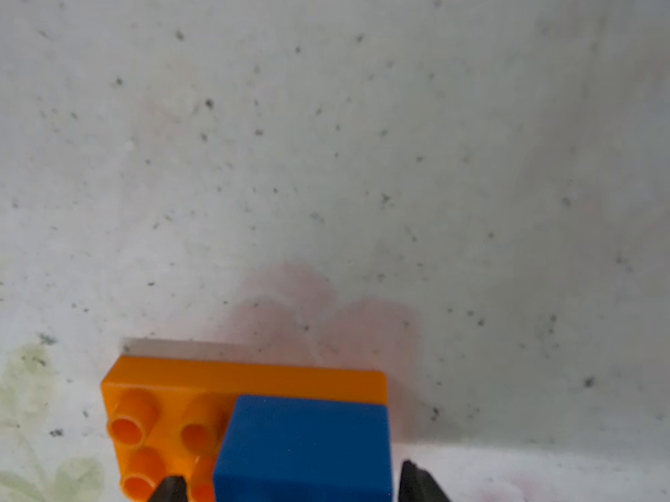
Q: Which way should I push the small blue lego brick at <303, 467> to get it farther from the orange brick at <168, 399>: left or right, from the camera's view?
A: right
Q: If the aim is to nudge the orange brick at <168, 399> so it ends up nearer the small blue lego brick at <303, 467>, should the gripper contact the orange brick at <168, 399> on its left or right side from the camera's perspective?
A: left
